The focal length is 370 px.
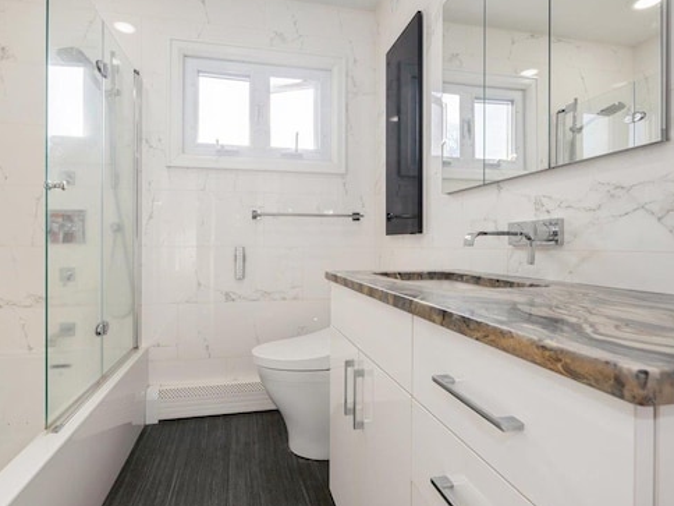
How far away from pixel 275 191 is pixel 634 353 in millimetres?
2013

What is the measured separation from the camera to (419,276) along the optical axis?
145cm

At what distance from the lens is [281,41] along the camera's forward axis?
223 cm

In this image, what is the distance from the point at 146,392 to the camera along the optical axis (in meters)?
1.97

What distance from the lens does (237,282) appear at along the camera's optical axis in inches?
86.1

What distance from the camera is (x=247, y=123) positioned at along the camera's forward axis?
87.8 inches

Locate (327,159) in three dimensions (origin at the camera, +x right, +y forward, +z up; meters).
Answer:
(-0.07, 2.35, 0.59)

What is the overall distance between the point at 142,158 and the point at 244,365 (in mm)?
1332

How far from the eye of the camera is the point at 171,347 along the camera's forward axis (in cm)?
208

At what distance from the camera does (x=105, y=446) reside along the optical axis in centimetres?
136

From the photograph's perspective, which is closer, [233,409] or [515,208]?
[515,208]

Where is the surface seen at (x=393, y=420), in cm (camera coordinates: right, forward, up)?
(12, 85, -37)

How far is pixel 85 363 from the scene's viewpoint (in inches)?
55.2

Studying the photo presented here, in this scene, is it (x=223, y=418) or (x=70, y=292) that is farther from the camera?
(x=223, y=418)

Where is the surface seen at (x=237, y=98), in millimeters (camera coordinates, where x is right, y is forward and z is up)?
(-615, 2220, 946)

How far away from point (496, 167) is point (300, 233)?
121cm

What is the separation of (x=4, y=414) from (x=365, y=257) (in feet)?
6.63

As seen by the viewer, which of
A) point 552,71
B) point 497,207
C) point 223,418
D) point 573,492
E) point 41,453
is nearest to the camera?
point 573,492

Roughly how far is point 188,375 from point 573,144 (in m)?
2.08

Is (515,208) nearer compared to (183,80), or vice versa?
(515,208)

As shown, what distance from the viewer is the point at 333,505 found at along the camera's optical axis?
143 cm

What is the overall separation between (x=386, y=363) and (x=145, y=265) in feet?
5.52

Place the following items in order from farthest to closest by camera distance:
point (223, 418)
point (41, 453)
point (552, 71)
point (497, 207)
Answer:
point (223, 418), point (497, 207), point (552, 71), point (41, 453)
